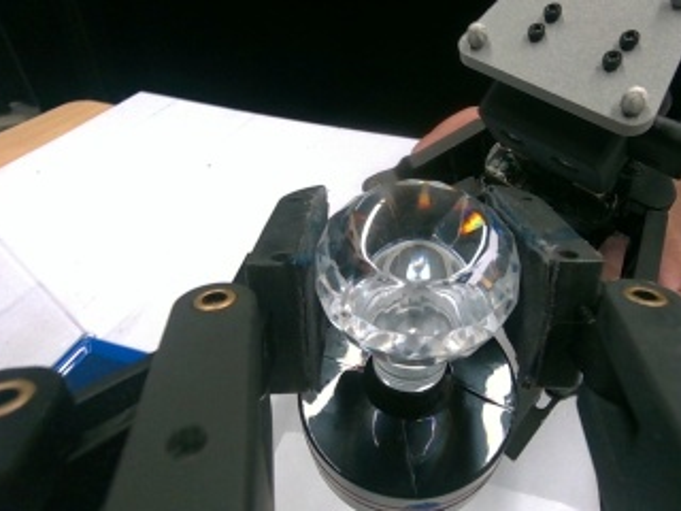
The camera sees the spot at <556, 322> at a depth of 0.081m.
The actual distance between the spot at <445, 260> and the spot at <403, 411> is close to 0.037m.
From the camera, the spot at <88, 47> is more distant than the spot at <305, 273> by 0.963m.
Comparing the spot at <492, 422> with the spot at <79, 299>, the object at greater depth is the spot at <79, 299>.
Between the spot at <305, 273> and the spot at <492, 422>, the distance is 0.060m.
From where the picture was taken, the spot at <403, 411> is about 0.103m away.
